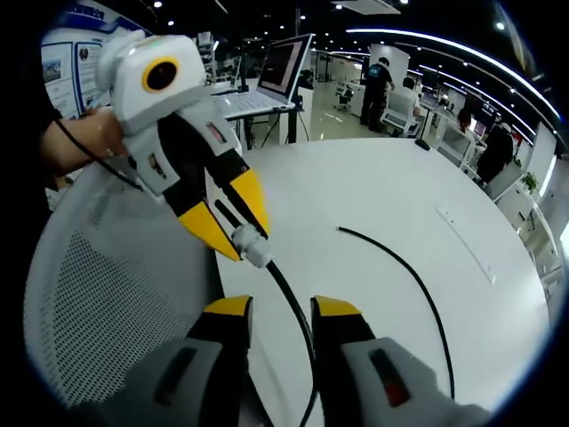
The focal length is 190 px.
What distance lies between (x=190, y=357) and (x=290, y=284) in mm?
242

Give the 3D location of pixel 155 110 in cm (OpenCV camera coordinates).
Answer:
(-9.2, -7.6, 9.4)

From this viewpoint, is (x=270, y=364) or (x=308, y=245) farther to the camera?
(x=308, y=245)

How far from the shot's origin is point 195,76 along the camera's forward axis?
97 millimetres

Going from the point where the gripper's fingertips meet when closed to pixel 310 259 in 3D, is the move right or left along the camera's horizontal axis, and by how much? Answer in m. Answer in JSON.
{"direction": "right", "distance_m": 0.040}

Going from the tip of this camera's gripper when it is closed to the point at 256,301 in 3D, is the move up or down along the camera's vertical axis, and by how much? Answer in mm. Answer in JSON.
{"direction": "down", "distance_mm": 63}

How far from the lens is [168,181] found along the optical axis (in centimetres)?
10.7

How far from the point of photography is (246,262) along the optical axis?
0.302 meters

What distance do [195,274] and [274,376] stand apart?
203mm

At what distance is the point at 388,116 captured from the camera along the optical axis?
211.1 centimetres

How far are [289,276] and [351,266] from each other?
0.354 feet

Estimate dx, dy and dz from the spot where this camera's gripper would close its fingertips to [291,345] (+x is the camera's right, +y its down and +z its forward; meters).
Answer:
(0.005, 0.112, 0.085)

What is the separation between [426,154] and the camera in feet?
2.283

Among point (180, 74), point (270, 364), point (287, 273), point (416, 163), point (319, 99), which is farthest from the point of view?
point (319, 99)

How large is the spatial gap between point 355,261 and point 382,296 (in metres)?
0.080

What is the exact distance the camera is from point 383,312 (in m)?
0.237

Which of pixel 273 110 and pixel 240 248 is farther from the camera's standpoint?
pixel 273 110

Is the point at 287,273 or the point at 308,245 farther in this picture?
the point at 308,245

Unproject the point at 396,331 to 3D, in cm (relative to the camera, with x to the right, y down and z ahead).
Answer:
(17.4, 17.7, 21.2)

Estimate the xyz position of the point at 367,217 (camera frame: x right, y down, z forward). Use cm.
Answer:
(18.1, 0.1, 38.2)

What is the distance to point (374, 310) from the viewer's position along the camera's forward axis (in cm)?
24.1

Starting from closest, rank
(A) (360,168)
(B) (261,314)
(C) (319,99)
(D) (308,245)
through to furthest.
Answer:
(B) (261,314), (D) (308,245), (A) (360,168), (C) (319,99)

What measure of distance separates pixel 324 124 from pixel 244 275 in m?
3.160

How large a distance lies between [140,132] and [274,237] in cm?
27.6

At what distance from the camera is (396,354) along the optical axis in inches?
1.75

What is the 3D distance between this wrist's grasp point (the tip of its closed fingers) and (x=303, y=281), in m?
0.163

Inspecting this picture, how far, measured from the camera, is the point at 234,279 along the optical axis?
28.0 cm
